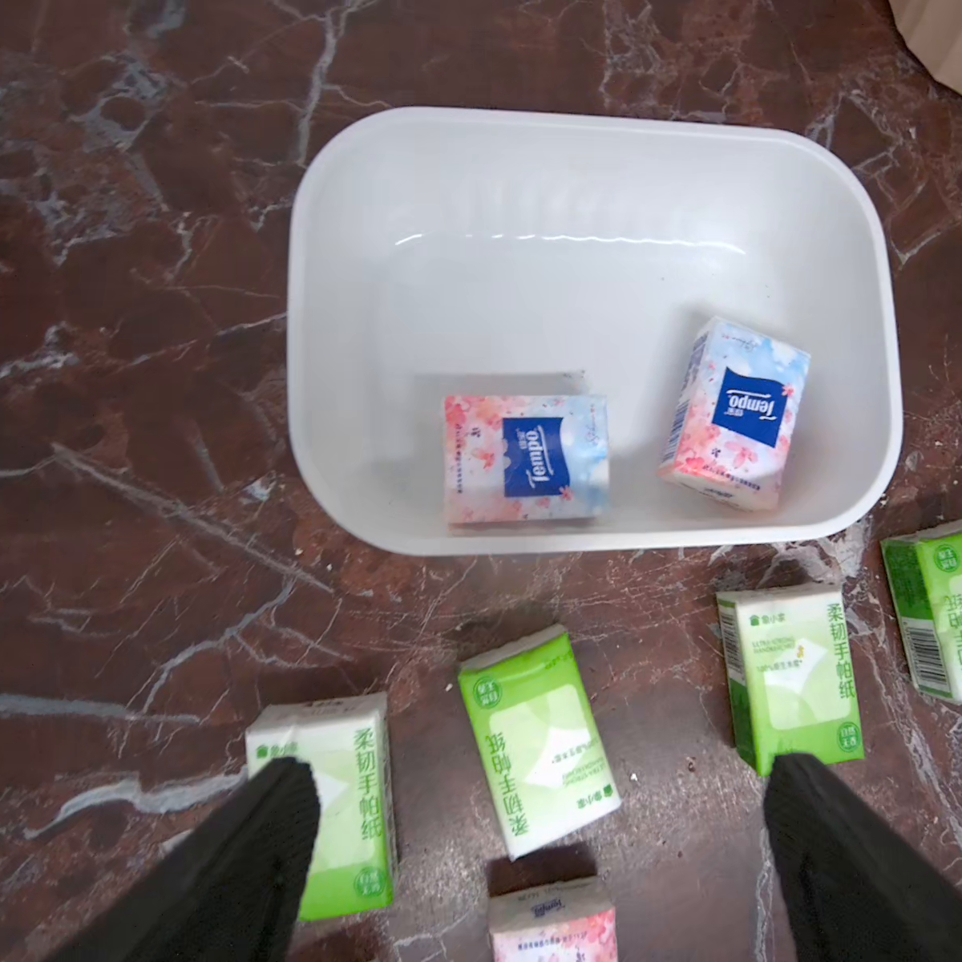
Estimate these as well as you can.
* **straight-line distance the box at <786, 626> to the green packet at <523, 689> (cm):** 12.2
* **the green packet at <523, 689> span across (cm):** 4.9
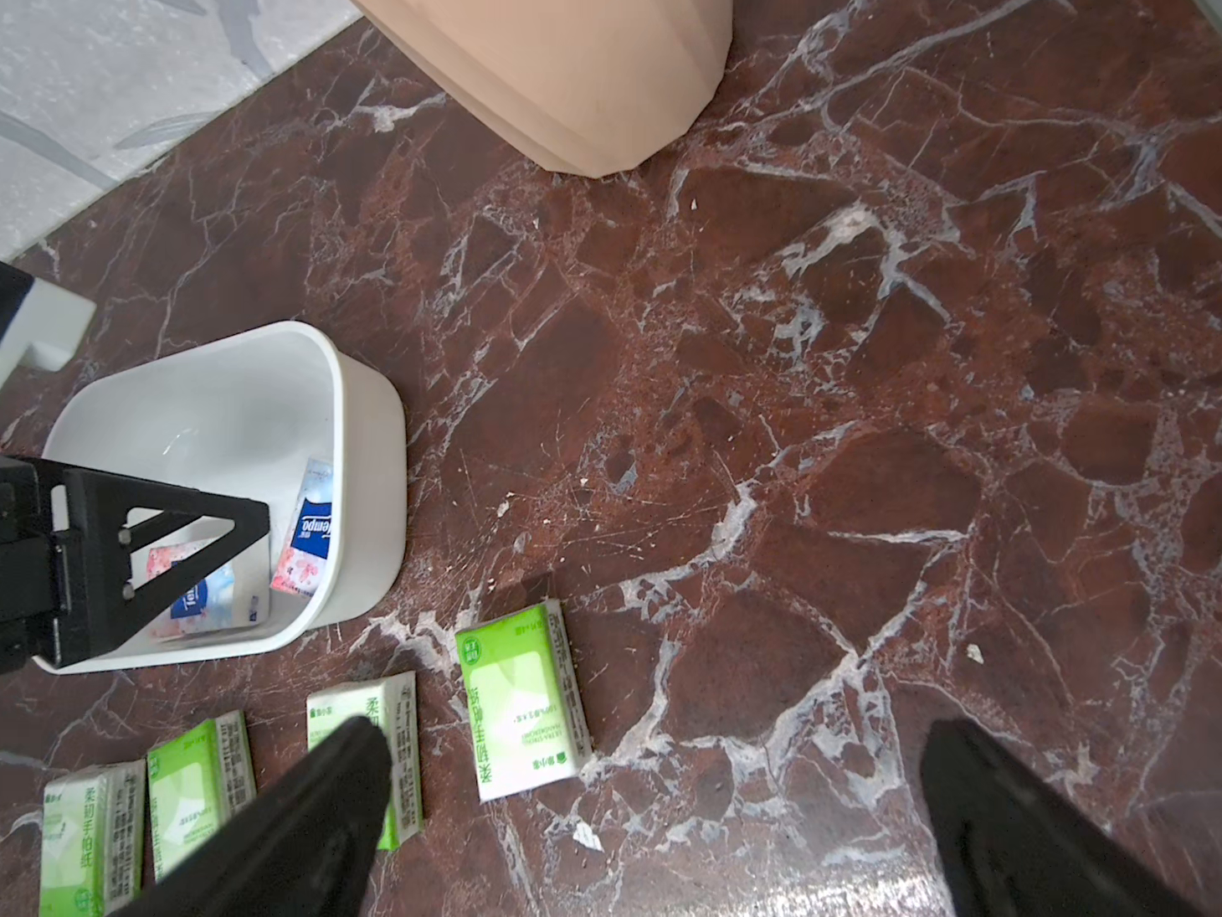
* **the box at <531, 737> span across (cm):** 5.3
